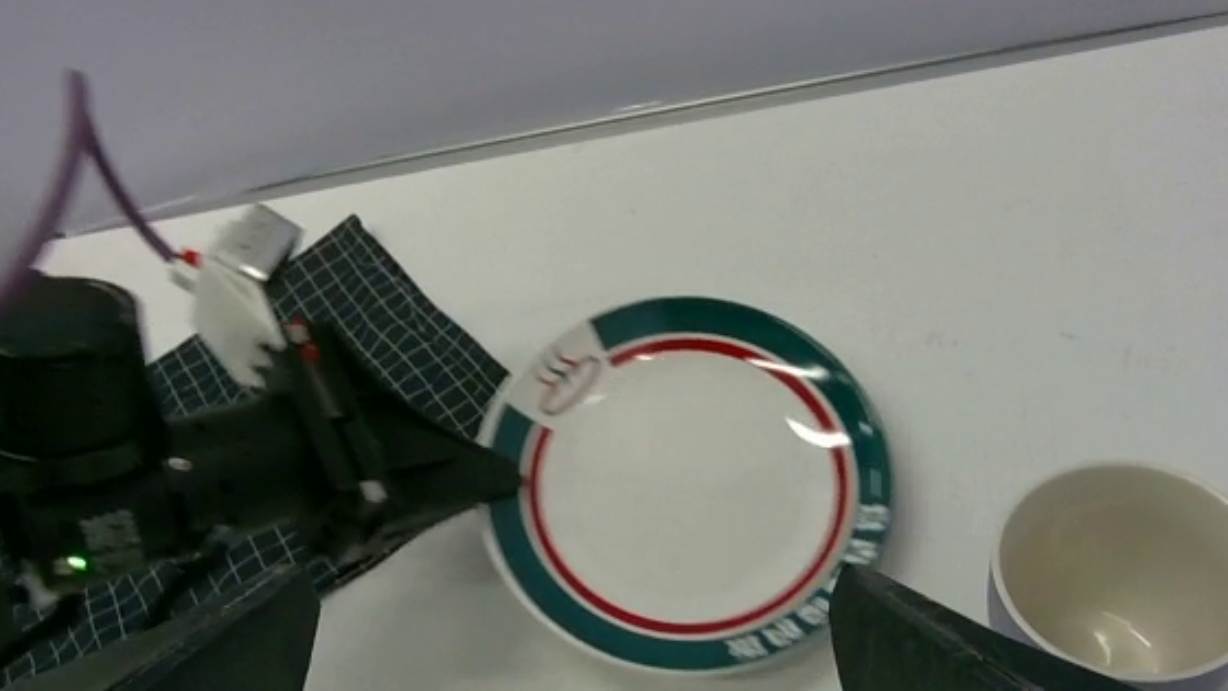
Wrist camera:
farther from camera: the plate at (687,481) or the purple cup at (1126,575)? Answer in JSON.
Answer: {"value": "plate"}
